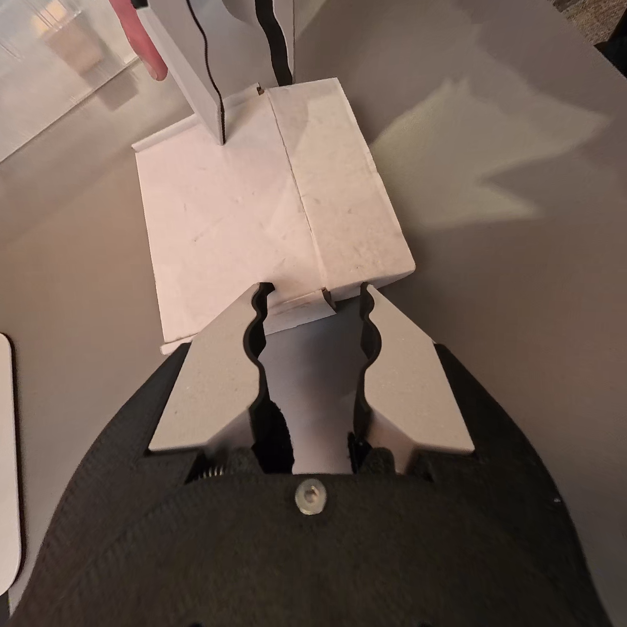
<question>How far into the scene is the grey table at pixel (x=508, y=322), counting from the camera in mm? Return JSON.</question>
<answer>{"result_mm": 165}</answer>
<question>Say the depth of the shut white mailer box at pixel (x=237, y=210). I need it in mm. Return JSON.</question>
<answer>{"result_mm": 165}</answer>
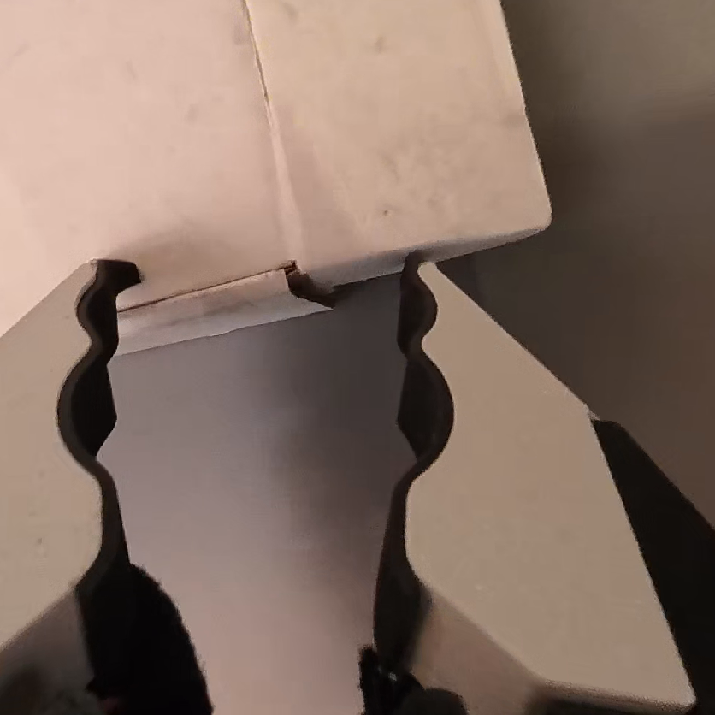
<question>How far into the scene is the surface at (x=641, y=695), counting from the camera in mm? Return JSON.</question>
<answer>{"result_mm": 66}</answer>
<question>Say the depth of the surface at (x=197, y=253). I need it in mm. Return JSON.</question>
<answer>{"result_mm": 143}</answer>
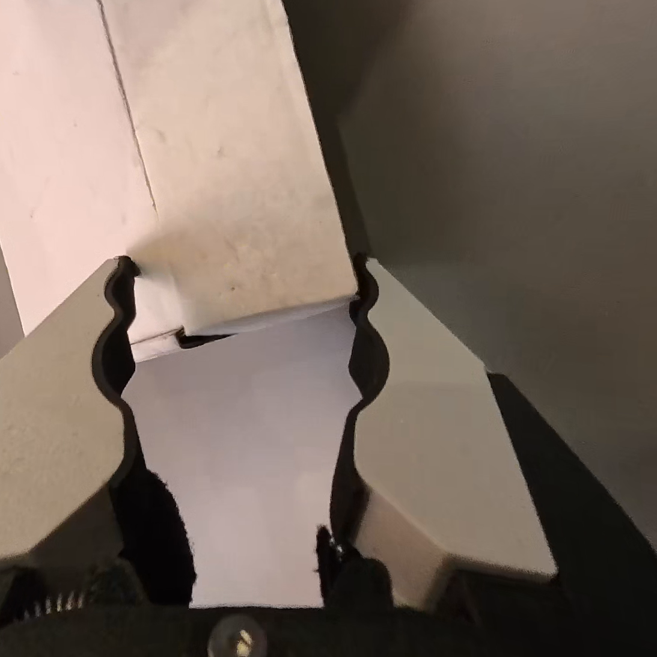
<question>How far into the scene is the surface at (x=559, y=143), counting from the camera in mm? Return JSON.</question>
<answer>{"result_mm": 126}</answer>
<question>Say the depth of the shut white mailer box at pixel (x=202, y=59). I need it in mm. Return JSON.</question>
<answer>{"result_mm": 119}</answer>
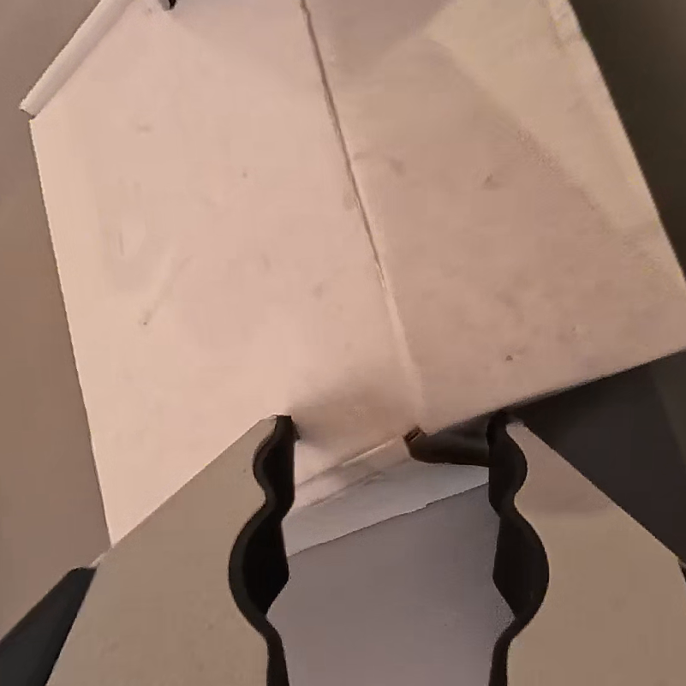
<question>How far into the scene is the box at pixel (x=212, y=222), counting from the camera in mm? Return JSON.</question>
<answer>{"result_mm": 180}</answer>
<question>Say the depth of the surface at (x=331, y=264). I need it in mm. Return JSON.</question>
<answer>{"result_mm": 154}</answer>
